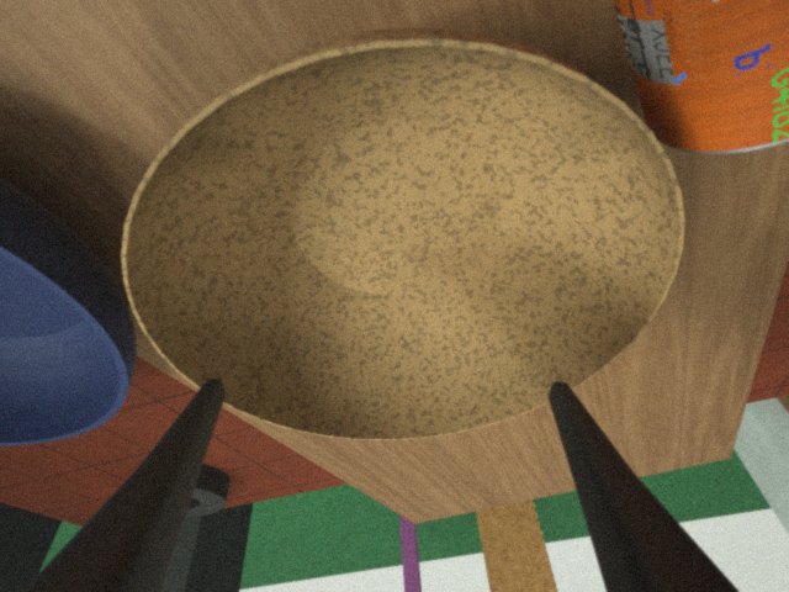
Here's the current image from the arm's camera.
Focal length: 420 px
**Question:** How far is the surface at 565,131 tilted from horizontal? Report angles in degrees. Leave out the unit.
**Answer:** 49

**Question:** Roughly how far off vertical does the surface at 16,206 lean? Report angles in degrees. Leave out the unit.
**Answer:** 22

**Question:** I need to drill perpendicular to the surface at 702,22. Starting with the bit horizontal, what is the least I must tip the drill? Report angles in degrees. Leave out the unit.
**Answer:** 44

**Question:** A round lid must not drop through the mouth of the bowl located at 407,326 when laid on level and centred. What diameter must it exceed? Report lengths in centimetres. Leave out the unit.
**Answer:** 16

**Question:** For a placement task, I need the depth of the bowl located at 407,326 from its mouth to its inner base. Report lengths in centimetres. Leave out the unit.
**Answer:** 5

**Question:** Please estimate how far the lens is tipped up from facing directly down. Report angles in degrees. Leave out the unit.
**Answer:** 46

